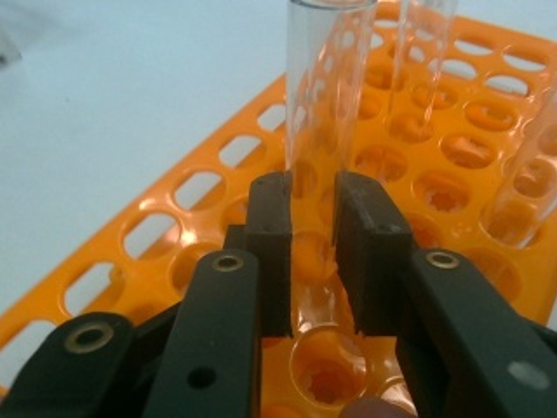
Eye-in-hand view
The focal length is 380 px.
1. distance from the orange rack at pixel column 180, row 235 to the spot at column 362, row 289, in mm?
Approximately 64 mm.
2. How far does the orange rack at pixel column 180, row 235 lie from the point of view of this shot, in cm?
Approximately 12.0 cm.
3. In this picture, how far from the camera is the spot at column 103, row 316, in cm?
Approximately 6.5 cm.
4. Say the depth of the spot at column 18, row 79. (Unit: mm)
Approximately 266 mm.
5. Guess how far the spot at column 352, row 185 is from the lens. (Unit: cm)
Approximately 9.3 cm.
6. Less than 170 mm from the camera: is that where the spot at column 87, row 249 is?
Yes.
